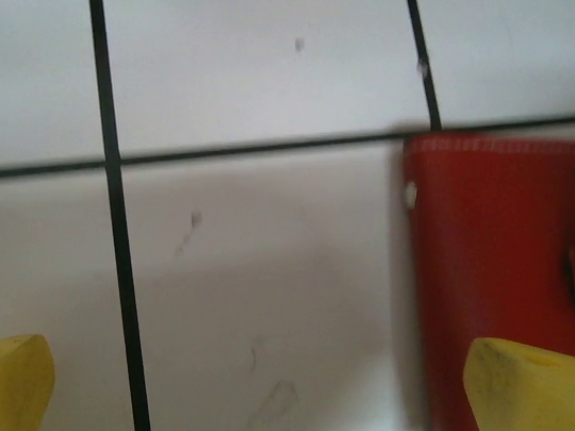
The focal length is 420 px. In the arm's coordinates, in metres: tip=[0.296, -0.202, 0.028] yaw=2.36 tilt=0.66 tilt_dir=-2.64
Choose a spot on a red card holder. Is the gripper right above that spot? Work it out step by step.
Red card holder: pixel (502, 210)
Going straight down, the gripper lands at: (241, 343)
Offset right in the image ≈ 0.077 m
Offset up in the image ≈ 0.037 m
Image right, in the arm's axes = (cos(yaw), sin(yaw)) = (cos(2.36), sin(2.36)) = (-0.710, 0.704)
Image up, in the arm's axes = (-sin(yaw), cos(yaw)) = (-0.704, -0.710)
Move = offset right * image right + offset up * image up = 0.077 * (-0.710, 0.704) + 0.037 * (-0.704, -0.710) = (-0.081, 0.028) m
New position = tip + move = (0.296, -0.202) + (-0.081, 0.028) = (0.215, -0.174) m
Distance to move = sqrt((-0.081)^2 + 0.028^2) = 0.086 m
Lined up (within 0.02 m)? 0.086 >= 0.02, so no
